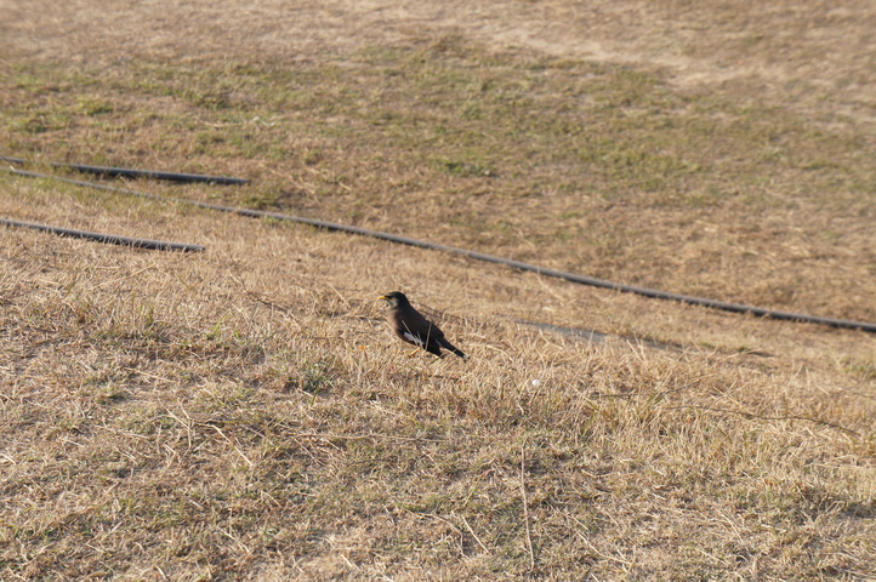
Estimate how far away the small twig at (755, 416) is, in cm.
380.0
